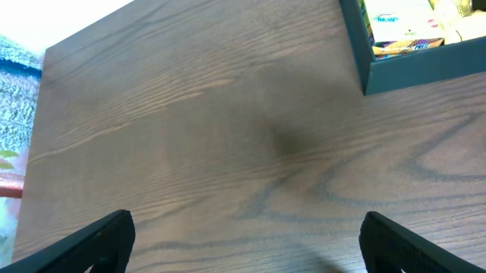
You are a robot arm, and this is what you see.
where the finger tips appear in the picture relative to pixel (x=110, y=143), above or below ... below
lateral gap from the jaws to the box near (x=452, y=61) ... right by 236 millimetres
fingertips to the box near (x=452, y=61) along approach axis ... 218 millimetres
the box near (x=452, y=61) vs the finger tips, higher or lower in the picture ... higher
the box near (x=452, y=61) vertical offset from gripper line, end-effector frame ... up by 27 millimetres
